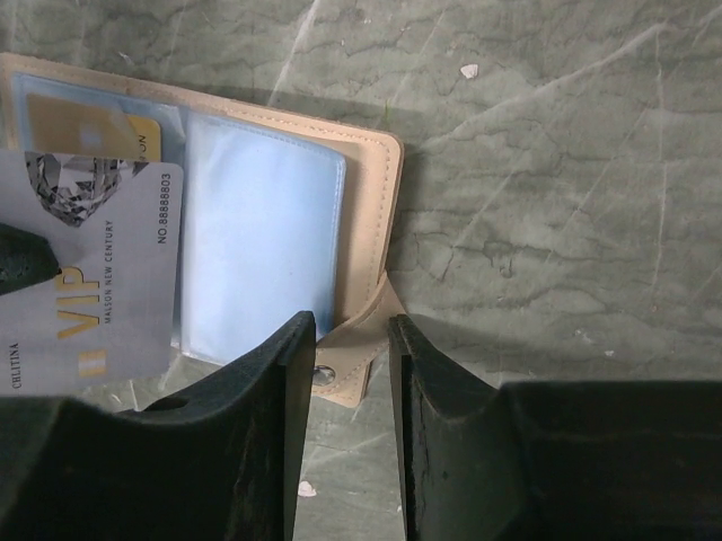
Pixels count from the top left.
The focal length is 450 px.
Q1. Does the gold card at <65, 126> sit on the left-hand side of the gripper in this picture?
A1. Yes.

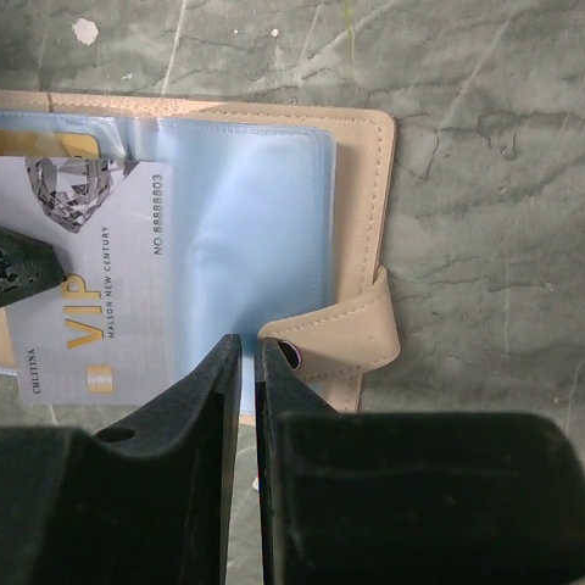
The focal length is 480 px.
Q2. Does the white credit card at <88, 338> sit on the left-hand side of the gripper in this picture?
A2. Yes.

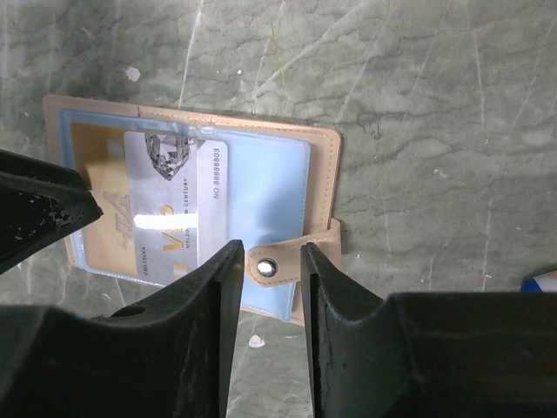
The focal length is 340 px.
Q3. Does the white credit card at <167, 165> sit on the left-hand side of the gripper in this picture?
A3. Yes.

